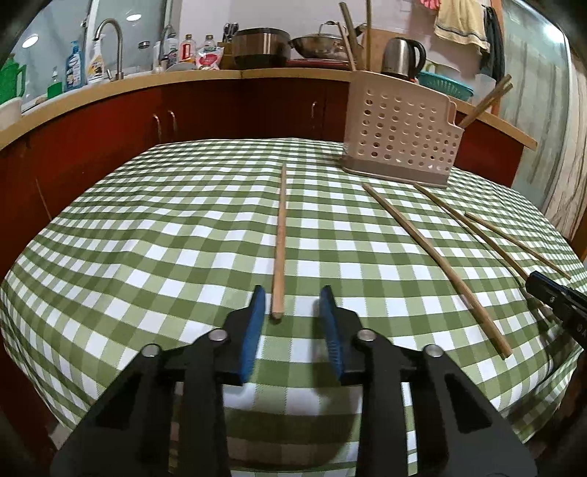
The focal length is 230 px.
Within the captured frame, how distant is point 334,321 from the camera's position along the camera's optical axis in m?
0.09

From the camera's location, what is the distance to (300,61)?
27.42 inches

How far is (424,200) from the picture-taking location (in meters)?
0.26

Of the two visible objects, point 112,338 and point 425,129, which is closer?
point 112,338

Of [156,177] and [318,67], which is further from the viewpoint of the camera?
[318,67]

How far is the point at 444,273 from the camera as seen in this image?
0.15m

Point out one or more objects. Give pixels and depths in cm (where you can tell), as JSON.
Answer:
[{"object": "towel", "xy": [460, 25]}, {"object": "kettle", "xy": [402, 58], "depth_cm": 59.6}, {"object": "loose chopstick", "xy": [279, 241], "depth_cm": 16.5}]

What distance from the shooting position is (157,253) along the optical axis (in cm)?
14.9

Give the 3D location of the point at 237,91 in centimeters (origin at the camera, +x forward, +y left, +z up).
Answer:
(74.1, 22.3, 57.6)

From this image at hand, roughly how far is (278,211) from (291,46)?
1050 millimetres

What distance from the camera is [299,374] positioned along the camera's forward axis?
94 millimetres

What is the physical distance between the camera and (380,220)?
0.21 metres

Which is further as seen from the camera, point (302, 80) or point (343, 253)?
point (302, 80)

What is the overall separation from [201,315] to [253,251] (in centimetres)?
6.0

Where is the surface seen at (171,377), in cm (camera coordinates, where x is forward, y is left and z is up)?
(6.0, 4.4, -5.0)

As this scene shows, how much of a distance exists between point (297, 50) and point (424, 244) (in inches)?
39.87

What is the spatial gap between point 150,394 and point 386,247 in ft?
0.59

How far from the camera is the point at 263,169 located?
0.29 meters
